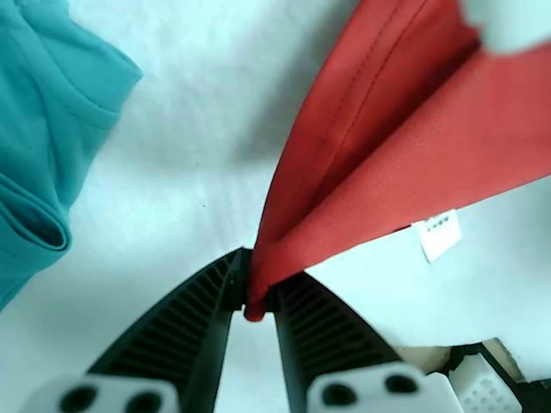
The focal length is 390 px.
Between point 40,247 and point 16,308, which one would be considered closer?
point 40,247

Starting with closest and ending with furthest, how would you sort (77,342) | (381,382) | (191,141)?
1. (381,382)
2. (191,141)
3. (77,342)

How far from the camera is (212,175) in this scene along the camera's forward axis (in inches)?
6.50

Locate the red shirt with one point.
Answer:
[405, 130]

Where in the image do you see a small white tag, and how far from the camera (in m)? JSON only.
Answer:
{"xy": [436, 235], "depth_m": 0.187}

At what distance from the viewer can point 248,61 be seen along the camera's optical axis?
0.472 ft

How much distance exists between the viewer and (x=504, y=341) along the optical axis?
229 millimetres

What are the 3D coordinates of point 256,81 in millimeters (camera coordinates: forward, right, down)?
(147, -4, -45)

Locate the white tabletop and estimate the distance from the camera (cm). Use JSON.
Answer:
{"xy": [199, 154], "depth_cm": 16.0}

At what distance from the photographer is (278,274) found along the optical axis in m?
0.123

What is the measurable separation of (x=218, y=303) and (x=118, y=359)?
0.029m

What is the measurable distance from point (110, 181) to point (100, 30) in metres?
0.058

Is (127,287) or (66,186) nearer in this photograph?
(66,186)

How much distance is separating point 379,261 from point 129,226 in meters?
0.119

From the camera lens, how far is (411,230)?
0.185 m

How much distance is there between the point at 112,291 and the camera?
190 mm

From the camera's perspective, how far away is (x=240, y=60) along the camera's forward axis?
14.3 cm

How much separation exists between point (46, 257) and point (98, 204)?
0.119 ft

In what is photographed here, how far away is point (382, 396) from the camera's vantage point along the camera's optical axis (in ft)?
0.234

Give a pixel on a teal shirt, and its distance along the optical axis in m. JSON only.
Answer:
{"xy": [43, 130], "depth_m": 0.128}

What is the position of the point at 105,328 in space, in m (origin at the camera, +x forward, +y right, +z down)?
(0.202, -0.083, 0.065)
